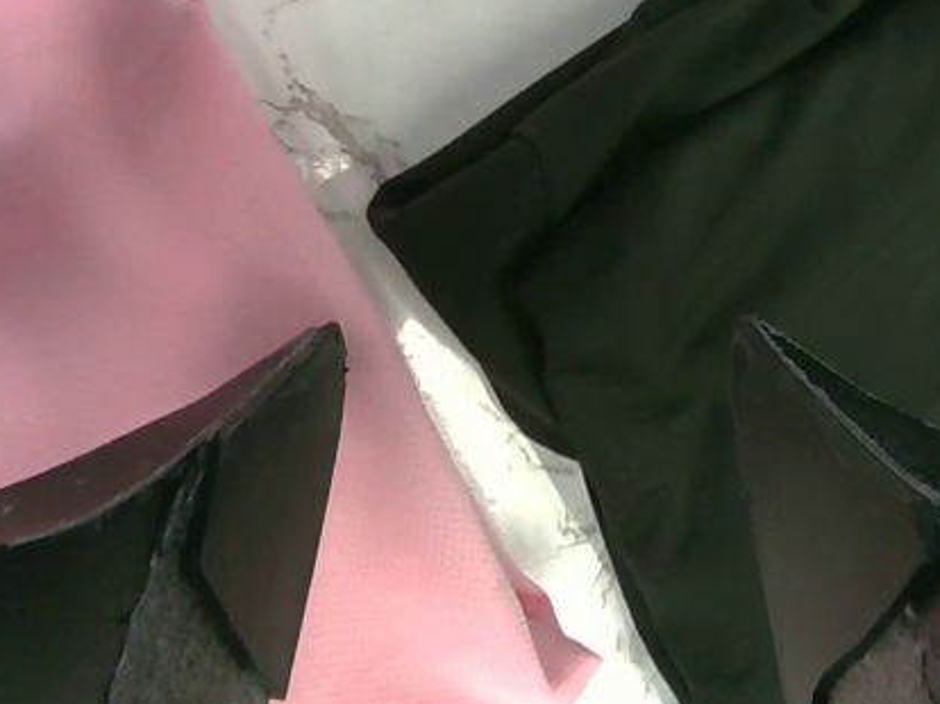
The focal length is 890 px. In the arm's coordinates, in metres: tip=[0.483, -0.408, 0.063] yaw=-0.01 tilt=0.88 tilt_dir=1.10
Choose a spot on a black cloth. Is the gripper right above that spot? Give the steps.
Black cloth: pixel (857, 135)
Going straight down, the gripper lands at: (485, 319)
Error right in the image ≈ 0.091 m
Error up in the image ≈ 0.033 m
Image right, in the arm's axes = (cos(yaw), sin(yaw)) = (cos(-0.01), sin(-0.01)) = (1.000, -0.010)
Image up, in the arm's axes = (-sin(yaw), cos(yaw)) = (0.010, 1.000)
Move = error right × image right + error up × image up = 0.091 × (1.000, -0.010) + 0.033 × (0.010, 1.000) = (0.091, 0.032) m
New position = tip + move = (0.483, -0.408) + (0.091, 0.032) = (0.574, -0.376) m
Distance to move = √(0.091² + 0.032²) = 0.096 m
Lined up (within 0.02 m)? 0.096 ≥ 0.02, so no
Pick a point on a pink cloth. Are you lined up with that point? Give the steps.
Pink cloth: pixel (64, 232)
Going straight down, the gripper lands at: (485, 319)
Error right in the image ≈ -0.069 m
Error up in the image ≈ 0.019 m
Image right, in the arm's axes = (cos(yaw), sin(yaw)) = (cos(-0.01), sin(-0.01)) = (1.000, -0.010)
Image up, in the arm's axes = (-sin(yaw), cos(yaw)) = (0.010, 1.000)
Move = error right × image right + error up × image up = -0.069 × (1.000, -0.010) + 0.019 × (0.010, 1.000) = (-0.069, 0.020) m
New position = tip + move = (0.483, -0.408) + (-0.069, 0.020) = (0.414, -0.388) m
Distance to move = √((-0.069)² + 0.020²) = 0.072 m
Lined up (within 0.02 m)? 0.072 ≥ 0.02, so no
